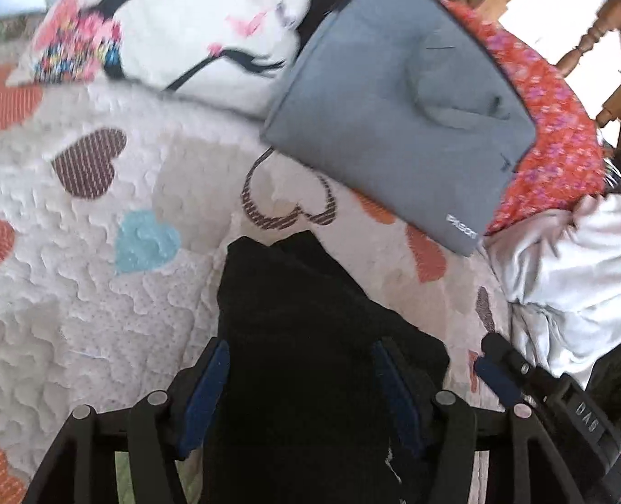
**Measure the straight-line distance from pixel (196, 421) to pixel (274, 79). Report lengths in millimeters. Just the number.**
308

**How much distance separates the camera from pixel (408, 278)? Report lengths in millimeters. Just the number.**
309

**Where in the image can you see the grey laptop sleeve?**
(398, 112)

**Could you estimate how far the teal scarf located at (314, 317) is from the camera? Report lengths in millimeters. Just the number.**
No teal scarf visible

